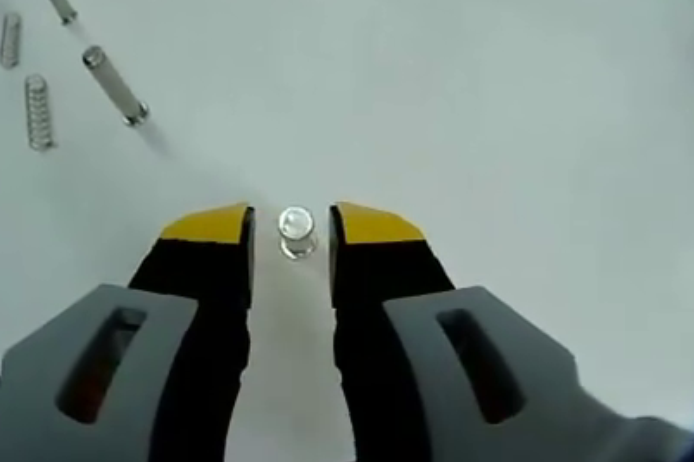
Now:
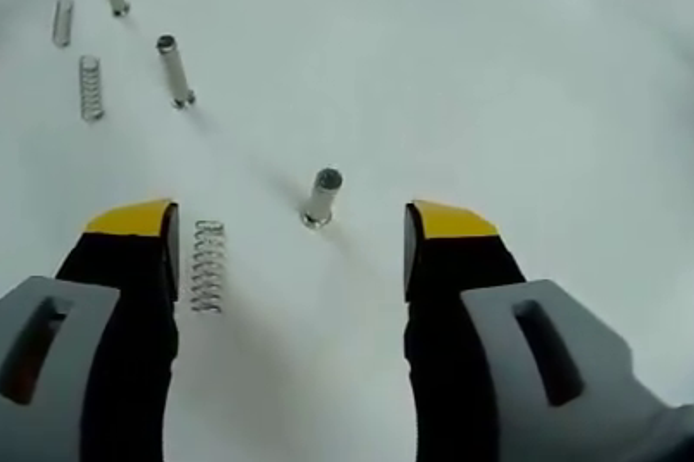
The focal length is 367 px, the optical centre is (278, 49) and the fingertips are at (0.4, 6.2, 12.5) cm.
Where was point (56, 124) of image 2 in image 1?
[8, 158]
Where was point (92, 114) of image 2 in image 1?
[42, 142]
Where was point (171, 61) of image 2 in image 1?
[105, 75]
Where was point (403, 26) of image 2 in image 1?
out of view
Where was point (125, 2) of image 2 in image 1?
[71, 8]
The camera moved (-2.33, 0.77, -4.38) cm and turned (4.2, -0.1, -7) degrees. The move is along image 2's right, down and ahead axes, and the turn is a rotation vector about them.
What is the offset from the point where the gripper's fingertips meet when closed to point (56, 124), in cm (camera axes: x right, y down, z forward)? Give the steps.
Match in image 1: (8, 158)
Lens distortion: too large to triangulate
Estimated depth ≈ 22.4 cm
Right of the camera ≈ -16.0 cm
Down from the camera ≈ 5.4 cm
Offset = (right, down, depth) − fingertips = (-16.0, 5.4, 22.4) − (0.4, 6.2, 12.5) = (-16.4, -0.8, 9.9) cm
Between the fingers? no
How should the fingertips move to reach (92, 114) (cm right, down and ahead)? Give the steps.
Match in image 1: (42, 142)
Lens distortion: too large to triangulate
Estimated depth ≈ 23.0 cm
Right of the camera ≈ -13.0 cm
Down from the camera ≈ 4.6 cm
Offset = (right, down, depth) − fingertips = (-13.0, 4.6, 23.0) − (0.4, 6.2, 12.5) = (-13.4, -1.6, 10.5) cm
Between the fingers? no
